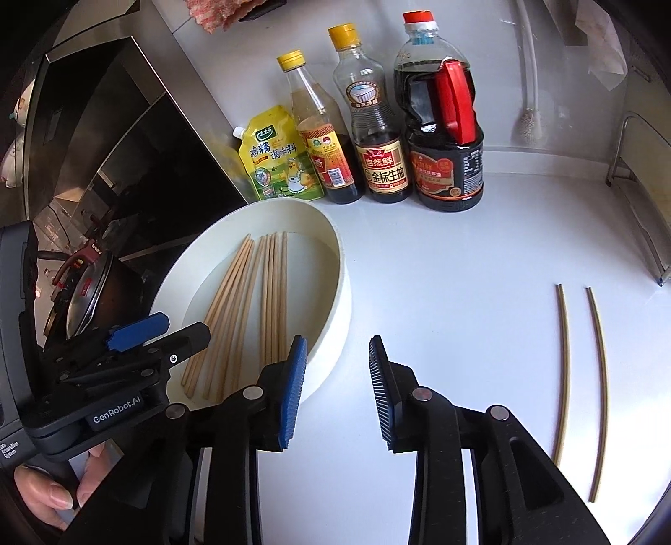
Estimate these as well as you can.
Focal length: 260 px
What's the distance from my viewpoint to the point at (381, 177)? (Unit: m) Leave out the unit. 0.32
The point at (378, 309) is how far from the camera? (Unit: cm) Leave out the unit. 28
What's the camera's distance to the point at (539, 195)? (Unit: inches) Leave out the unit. 11
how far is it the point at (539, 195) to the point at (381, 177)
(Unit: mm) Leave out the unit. 245
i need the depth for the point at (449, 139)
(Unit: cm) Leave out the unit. 23
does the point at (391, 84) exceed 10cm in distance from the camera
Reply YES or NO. YES.
